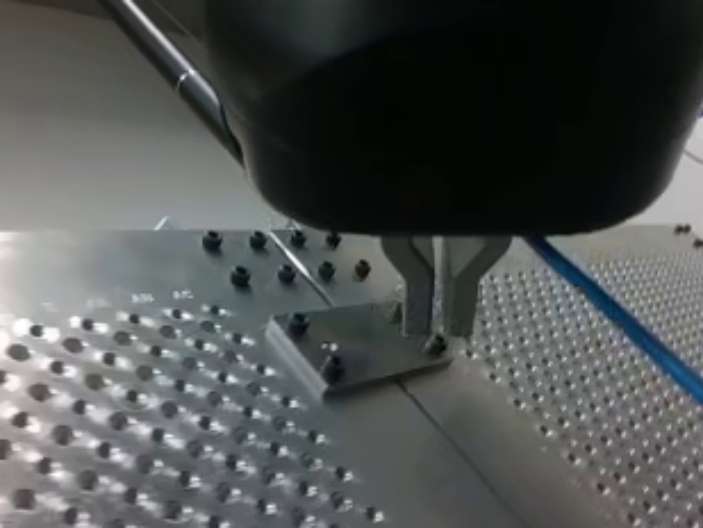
Input: camera to the small bolted plate at (x=353, y=349) distance pls
[cm]
Output: 34.0
Input: Pixel (x=667, y=392) is how far from the camera in cm?
Output: 47.2
Input: Pixel (x=69, y=388) — depth in cm?
Output: 25.2
